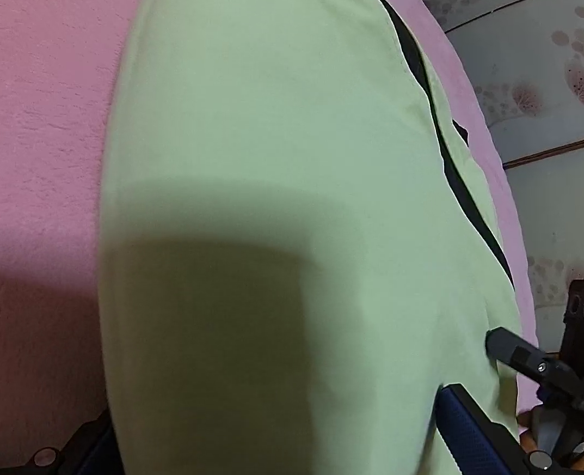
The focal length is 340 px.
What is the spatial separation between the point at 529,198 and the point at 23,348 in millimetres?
1347

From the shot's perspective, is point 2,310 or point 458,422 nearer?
point 2,310

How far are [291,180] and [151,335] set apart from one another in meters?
0.06

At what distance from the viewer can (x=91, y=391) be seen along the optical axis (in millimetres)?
77

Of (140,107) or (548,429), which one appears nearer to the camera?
(140,107)

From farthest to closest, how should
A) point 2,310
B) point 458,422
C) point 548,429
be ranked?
point 548,429
point 458,422
point 2,310

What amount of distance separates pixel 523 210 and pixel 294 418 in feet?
4.20

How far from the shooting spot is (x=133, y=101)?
0.309ft

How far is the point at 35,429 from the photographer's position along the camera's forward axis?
0.204 ft

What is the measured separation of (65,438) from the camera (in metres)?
0.07

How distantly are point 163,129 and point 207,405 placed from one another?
0.255ft

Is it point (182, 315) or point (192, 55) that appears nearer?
point (182, 315)

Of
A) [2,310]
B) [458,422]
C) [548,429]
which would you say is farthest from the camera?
[548,429]

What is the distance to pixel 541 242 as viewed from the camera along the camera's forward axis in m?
0.96

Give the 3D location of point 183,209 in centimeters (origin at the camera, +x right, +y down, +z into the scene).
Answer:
(-2.8, -0.8, 8.5)

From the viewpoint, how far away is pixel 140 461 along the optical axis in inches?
2.53

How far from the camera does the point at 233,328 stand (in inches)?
3.24

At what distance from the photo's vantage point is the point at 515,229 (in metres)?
0.47

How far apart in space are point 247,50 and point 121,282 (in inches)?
3.65

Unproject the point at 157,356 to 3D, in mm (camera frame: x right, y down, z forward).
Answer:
(-33, 28, 72)

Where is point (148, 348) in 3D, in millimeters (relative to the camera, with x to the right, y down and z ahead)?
(-35, 26, 72)

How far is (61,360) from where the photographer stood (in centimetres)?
7.5

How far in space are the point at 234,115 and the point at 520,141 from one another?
1.33 metres
